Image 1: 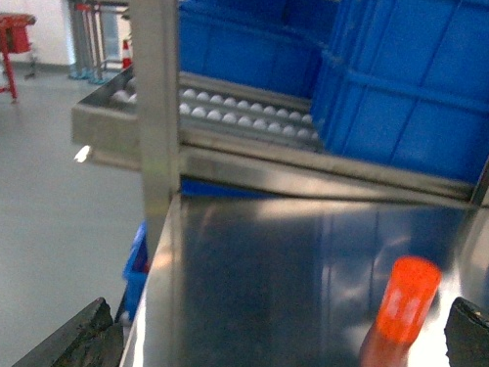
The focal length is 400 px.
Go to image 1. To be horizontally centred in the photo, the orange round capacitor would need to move left.
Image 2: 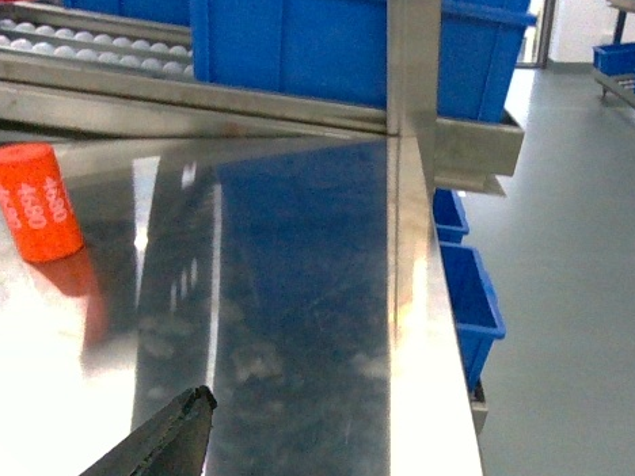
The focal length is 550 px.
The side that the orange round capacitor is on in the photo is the left.
